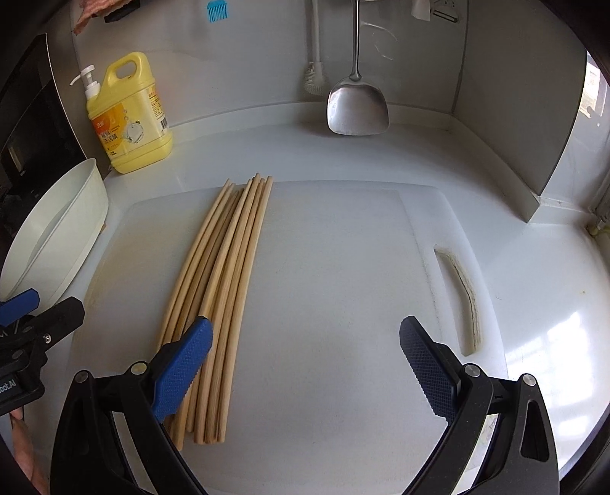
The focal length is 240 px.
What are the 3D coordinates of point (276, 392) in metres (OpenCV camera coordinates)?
(-0.018, 0.080, 0.125)

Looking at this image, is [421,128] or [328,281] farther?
[421,128]

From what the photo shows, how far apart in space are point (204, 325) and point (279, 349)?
5.6 centimetres

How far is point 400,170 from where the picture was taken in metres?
0.27

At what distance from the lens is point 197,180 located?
276 millimetres

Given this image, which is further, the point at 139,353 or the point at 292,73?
the point at 292,73

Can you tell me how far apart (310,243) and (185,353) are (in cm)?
13.1

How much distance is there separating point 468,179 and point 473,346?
24.5 centimetres

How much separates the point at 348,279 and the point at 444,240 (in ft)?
0.33

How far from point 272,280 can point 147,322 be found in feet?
0.36

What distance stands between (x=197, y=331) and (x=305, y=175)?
0.22 m

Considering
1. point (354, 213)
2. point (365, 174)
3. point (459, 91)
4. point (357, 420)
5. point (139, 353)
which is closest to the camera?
point (357, 420)

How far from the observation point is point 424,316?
0.15m

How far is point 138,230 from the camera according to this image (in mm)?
215

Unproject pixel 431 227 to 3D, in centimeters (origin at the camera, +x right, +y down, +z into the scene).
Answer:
(11.6, -3.0, 19.5)

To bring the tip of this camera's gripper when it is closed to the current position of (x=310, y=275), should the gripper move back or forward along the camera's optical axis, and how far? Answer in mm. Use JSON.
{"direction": "forward", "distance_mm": 42}

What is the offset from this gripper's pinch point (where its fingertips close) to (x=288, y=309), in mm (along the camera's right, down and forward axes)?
(-14, -3, 27)

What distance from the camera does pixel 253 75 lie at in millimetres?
299

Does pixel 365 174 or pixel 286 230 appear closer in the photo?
pixel 286 230

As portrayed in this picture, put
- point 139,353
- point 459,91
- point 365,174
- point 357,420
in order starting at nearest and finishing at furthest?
point 357,420 → point 139,353 → point 365,174 → point 459,91

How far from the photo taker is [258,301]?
16.0 centimetres

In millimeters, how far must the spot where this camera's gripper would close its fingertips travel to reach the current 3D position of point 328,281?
46

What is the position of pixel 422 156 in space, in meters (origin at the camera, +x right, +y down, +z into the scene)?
(0.170, -0.152, 0.291)

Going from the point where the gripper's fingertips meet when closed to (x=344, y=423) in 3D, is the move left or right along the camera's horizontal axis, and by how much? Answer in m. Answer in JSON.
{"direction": "right", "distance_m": 0.021}

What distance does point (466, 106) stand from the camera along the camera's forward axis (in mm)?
292

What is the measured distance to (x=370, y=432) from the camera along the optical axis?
4.20 inches

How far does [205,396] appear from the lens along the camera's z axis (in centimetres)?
11.5
